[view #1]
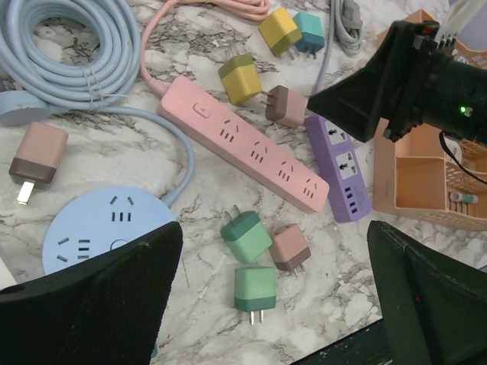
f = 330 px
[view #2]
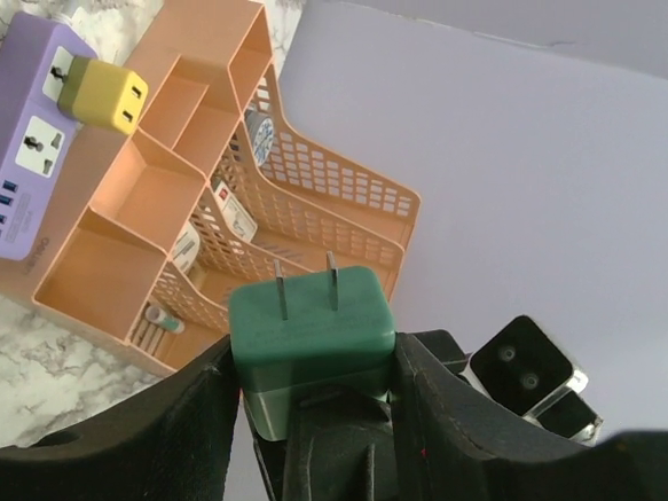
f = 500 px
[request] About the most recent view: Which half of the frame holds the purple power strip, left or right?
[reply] left
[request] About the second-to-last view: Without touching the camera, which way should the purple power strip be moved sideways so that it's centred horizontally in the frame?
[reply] left
